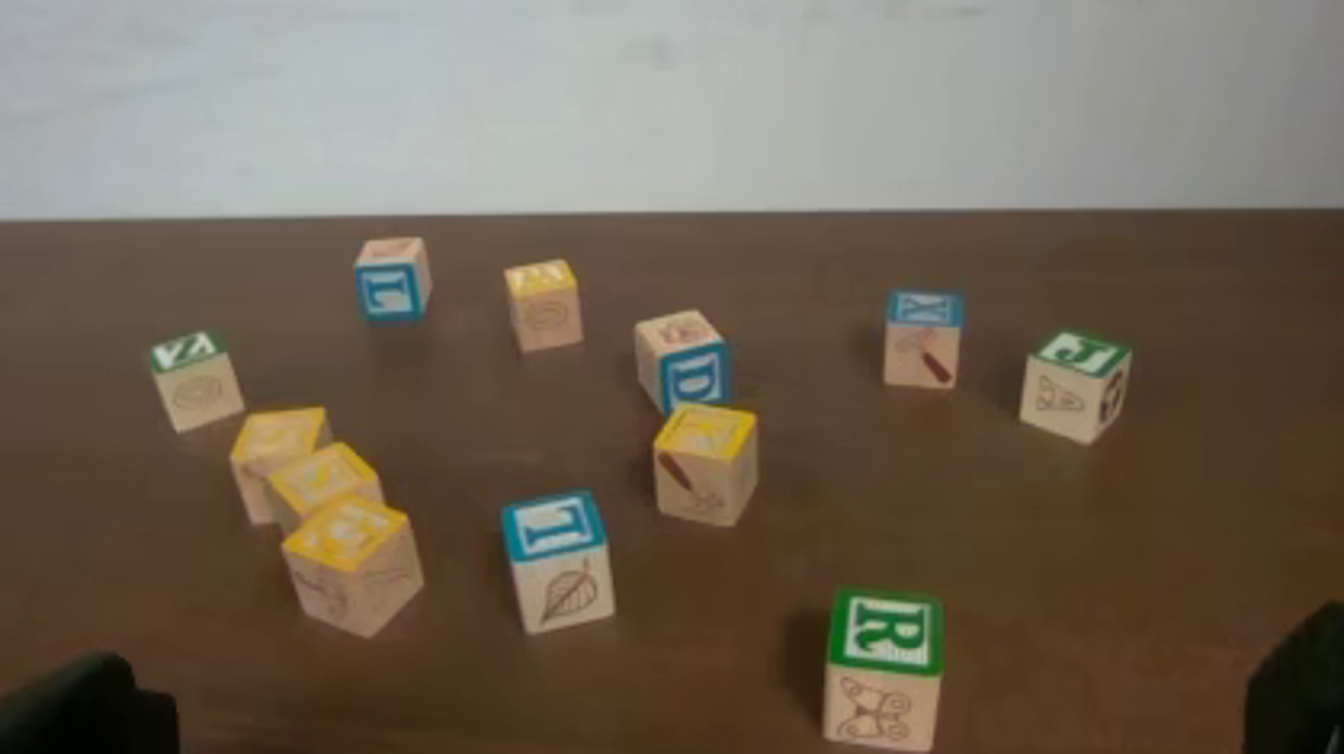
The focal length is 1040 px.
- Would the horizontal pixel coordinate of the centre be larger than that of the small cube at pixel (1072, 389)?
- no
- Because of the small cube at pixel (1072, 389), which side of the frame is the risky lane, left or right?
- right
- In OpenGL-style texture coordinates with v = 0 at the bottom of the image, which has the smaller v, the small cube at pixel (1072, 389) or the block at pixel (880, 691)?
- the block
